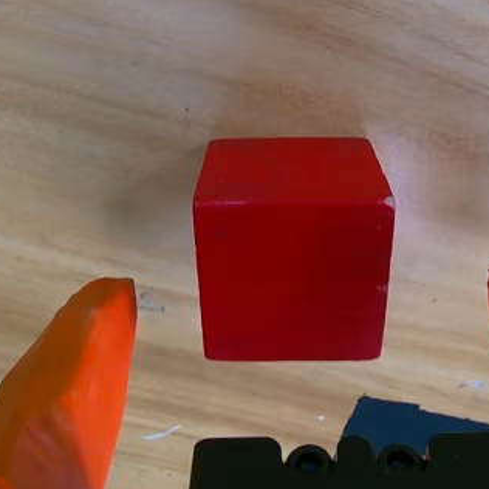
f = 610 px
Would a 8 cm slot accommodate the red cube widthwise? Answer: Yep.
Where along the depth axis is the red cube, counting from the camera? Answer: Approx. 11.9 cm.
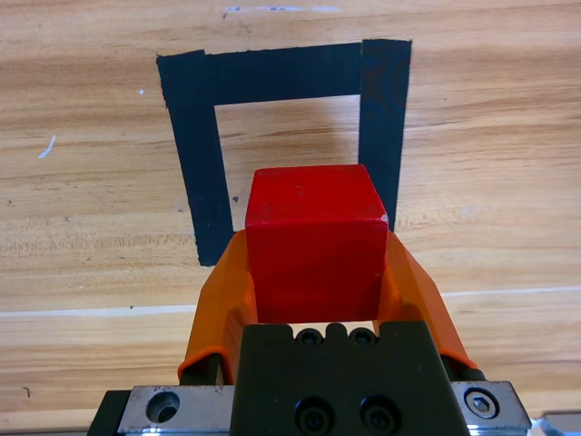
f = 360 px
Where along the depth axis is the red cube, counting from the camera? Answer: Approx. 9.9 cm.
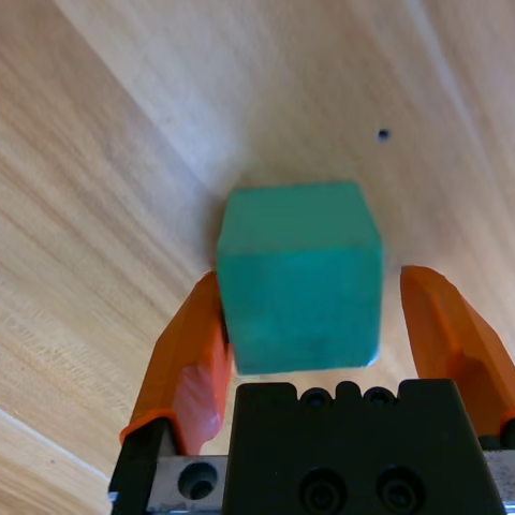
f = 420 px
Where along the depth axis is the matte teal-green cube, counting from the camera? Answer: Approx. 10.0 cm.
